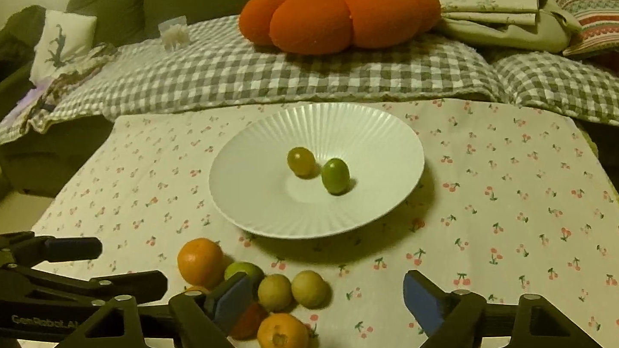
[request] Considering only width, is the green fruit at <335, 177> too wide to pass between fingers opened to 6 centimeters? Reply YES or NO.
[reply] NO
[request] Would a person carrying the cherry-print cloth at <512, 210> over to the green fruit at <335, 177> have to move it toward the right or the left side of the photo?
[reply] left
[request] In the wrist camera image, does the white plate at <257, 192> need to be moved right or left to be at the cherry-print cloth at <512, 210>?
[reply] right
